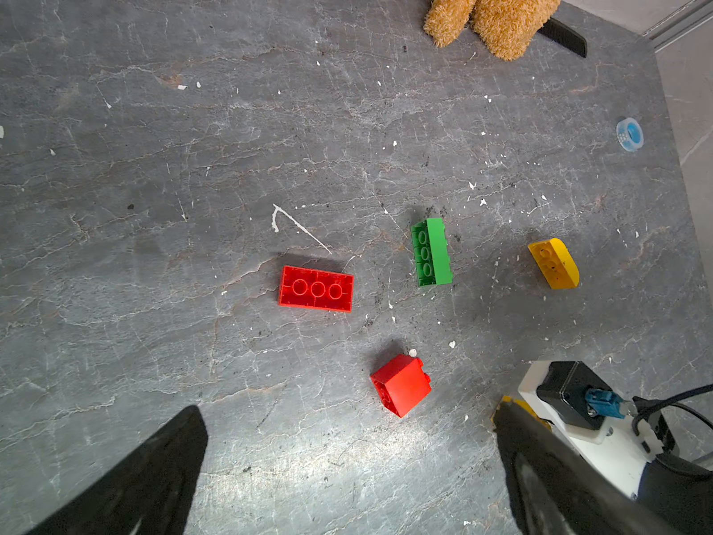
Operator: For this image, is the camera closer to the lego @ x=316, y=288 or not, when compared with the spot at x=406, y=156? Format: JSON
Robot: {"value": true}
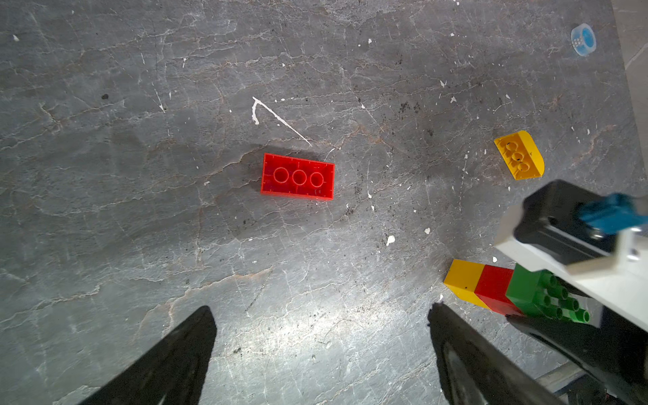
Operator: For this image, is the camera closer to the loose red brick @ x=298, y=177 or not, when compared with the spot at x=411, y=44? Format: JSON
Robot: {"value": true}
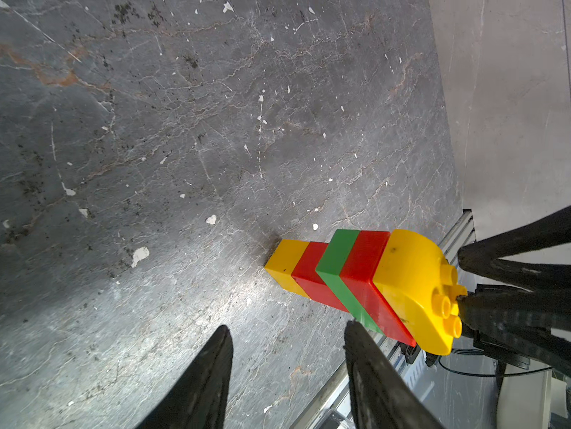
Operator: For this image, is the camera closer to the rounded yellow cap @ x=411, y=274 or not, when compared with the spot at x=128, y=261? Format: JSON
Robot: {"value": true}
